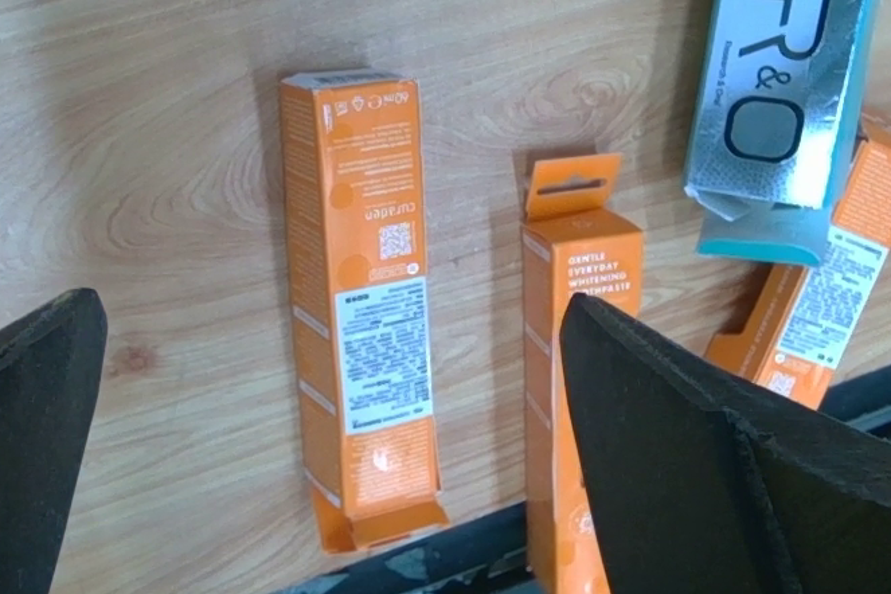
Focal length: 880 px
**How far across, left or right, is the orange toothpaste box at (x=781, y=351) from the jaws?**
About 18 centimetres to the right.

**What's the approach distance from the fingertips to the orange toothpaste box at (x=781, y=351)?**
Around 10 centimetres to go.

